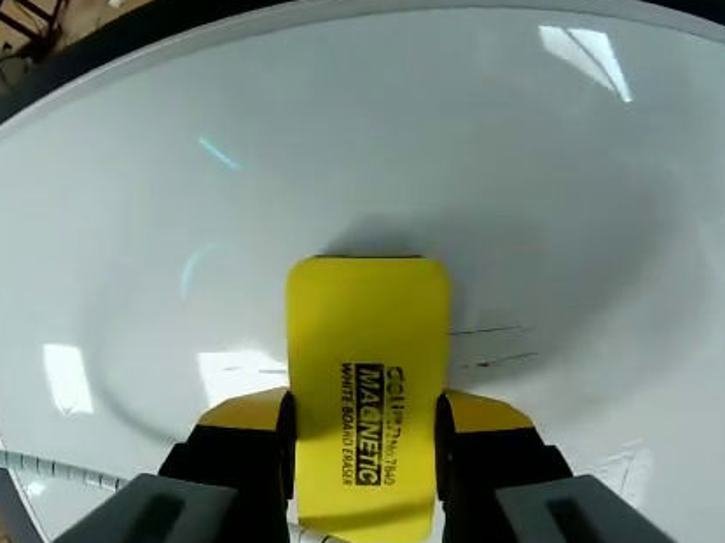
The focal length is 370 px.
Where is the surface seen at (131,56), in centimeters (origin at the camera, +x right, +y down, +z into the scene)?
(-12.7, -11.3, 14.6)

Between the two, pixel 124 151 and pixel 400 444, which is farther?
pixel 124 151

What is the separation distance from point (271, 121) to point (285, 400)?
4.16 inches

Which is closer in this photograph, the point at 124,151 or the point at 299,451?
the point at 299,451

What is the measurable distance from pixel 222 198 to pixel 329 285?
0.067 meters

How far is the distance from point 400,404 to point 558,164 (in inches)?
4.16

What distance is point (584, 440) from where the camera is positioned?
0.419 feet

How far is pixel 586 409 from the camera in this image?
127mm

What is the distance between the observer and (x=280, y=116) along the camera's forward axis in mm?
137

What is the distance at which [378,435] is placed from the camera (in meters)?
0.106

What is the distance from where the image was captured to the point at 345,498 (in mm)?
108

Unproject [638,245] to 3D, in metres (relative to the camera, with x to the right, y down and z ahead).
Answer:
(0.115, -0.008, 0.123)

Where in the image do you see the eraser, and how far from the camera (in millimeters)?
[369, 367], 106 millimeters

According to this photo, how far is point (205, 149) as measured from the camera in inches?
5.55

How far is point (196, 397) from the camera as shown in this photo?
14.5 centimetres

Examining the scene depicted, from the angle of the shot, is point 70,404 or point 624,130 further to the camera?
point 70,404

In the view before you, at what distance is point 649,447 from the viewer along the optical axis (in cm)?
12.4

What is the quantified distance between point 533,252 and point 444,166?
0.047 meters
